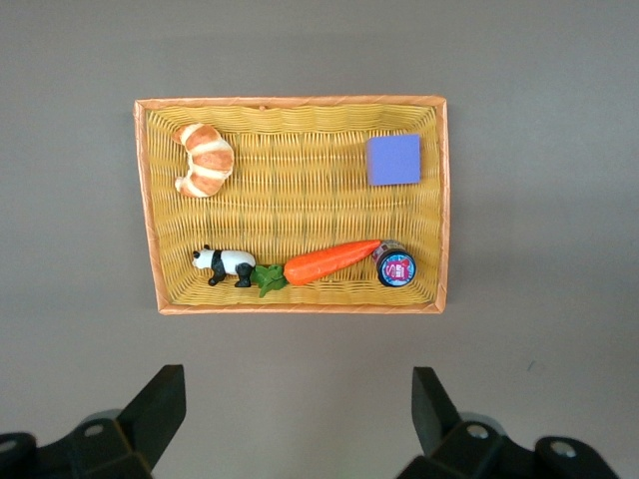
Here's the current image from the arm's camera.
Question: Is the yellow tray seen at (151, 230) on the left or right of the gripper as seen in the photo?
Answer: I'd say left.

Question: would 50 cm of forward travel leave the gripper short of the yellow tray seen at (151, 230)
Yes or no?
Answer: no

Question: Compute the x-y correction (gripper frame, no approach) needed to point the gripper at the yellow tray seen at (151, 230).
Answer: Move 21.7 cm to the left and 5.0 cm up.

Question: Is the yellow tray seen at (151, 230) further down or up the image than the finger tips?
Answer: The yellow tray seen at (151, 230) is further up in the image.

